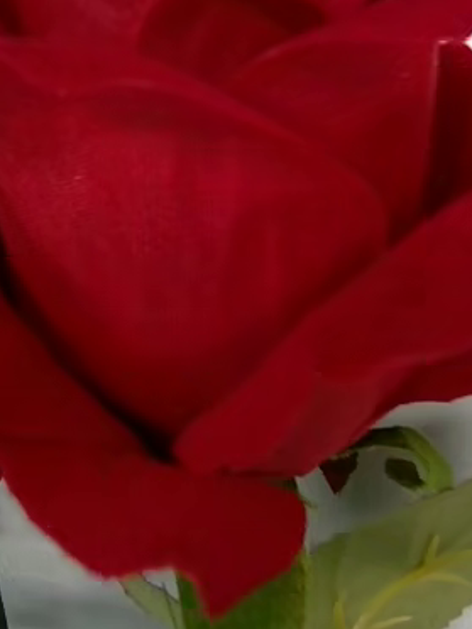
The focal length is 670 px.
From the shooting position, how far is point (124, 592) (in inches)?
5.37

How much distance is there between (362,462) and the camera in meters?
0.12

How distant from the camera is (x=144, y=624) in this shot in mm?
138

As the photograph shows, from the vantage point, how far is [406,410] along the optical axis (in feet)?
0.39

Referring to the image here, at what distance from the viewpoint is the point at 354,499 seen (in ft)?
0.41

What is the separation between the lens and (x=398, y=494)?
123 millimetres
